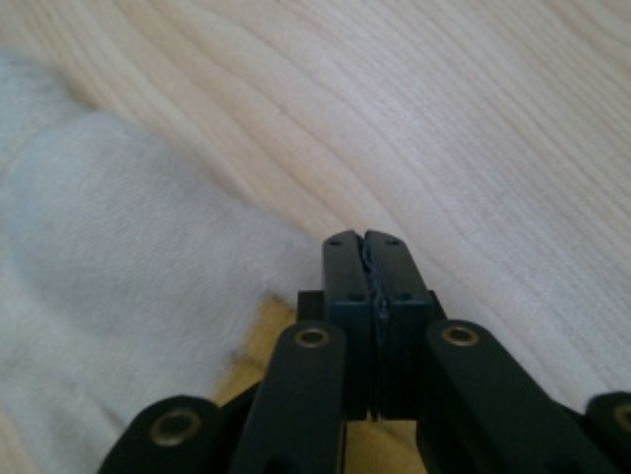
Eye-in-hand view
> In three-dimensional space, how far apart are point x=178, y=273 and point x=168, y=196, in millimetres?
24 mm
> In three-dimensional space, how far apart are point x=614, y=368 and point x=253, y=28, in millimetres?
161 mm
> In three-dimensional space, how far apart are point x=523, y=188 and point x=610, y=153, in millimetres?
31 mm
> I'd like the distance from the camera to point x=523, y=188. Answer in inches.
5.3 in
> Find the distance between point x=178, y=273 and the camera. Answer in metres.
0.128 m
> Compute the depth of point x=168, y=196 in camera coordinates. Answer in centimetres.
13.3 cm
